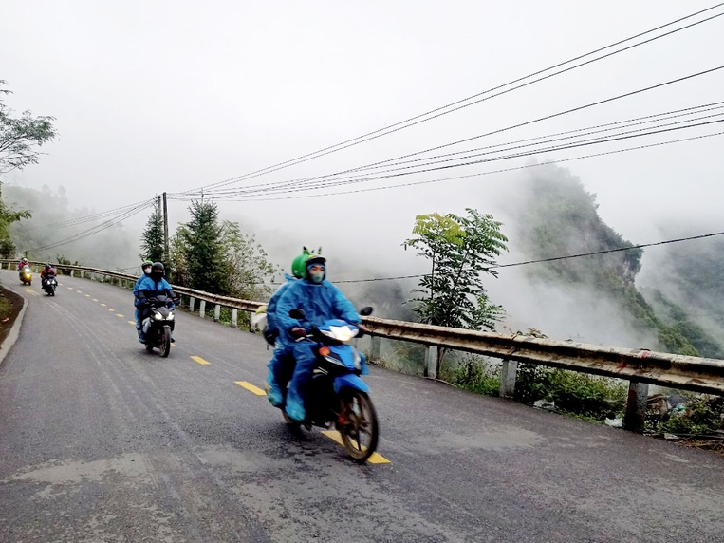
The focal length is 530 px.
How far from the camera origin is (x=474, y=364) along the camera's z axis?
9536 mm

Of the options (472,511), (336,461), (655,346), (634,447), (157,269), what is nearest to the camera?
(472,511)

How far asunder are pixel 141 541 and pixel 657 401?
24.8 ft

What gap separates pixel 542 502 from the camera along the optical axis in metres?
3.73

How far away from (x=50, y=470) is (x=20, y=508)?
74 centimetres

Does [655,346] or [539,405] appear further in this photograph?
[655,346]

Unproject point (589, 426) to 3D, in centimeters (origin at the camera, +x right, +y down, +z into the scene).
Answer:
(262, 179, 619)

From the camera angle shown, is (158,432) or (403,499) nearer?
(403,499)

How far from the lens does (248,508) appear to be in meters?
3.50

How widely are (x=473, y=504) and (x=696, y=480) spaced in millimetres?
2137

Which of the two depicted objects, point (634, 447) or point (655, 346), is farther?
point (655, 346)

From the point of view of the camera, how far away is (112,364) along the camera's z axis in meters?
9.32

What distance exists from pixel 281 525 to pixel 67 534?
4.05ft

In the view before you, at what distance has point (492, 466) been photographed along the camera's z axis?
176 inches

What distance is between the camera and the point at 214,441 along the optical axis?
16.3 feet

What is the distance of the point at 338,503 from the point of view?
3629mm

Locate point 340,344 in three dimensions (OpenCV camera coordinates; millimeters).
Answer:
(-192, 635, 4670)

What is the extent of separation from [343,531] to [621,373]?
4.48 meters

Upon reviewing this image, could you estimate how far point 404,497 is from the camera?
12.2 ft

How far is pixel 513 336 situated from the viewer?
7948 millimetres

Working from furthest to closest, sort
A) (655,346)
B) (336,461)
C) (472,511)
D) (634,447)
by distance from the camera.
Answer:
(655,346) > (634,447) > (336,461) > (472,511)

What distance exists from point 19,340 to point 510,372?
434 inches

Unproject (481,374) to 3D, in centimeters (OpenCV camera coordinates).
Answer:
(212, 183, 952)
